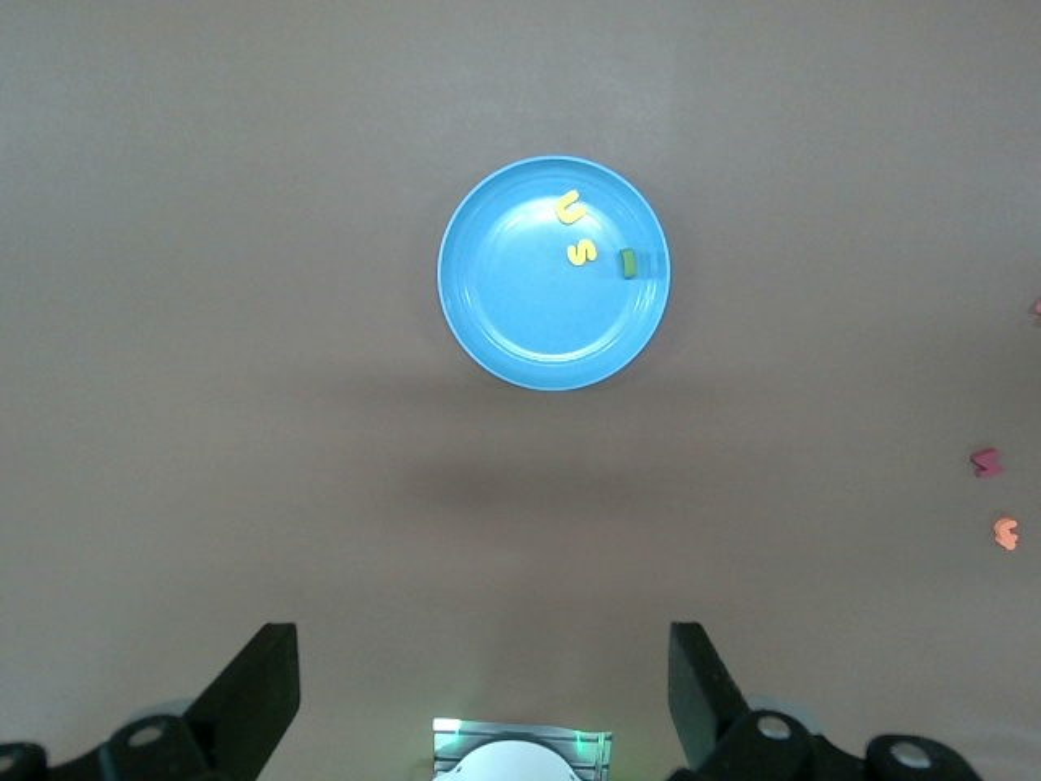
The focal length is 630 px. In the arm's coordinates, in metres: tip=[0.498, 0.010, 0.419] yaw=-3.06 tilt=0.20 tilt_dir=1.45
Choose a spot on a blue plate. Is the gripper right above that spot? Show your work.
Blue plate: at (550, 324)
Going straight down, the gripper lands at: (531, 335)
Gap right in the picture ≈ 0.018 m
Gap up in the picture ≈ 0.009 m
Picture right, in the arm's axes = (cos(yaw), sin(yaw)) = (cos(-3.06), sin(-3.06)) = (-0.997, -0.082)
Picture up, in the arm's axes = (-sin(yaw), cos(yaw)) = (0.082, -0.997)
Move = gap right * picture right + gap up * picture up = 0.018 * (-0.997, -0.082) + 0.009 * (0.082, -0.997) = (-0.017, -0.010) m
Target = tip + move = (0.498, 0.010) + (-0.017, -0.010) = (0.481, 0.000) m
Length of the move = sqrt((-0.017)^2 + (-0.010)^2) = 0.01972 m
Lined up (within 0.02 m)? 0.01972 < 0.02, so yes
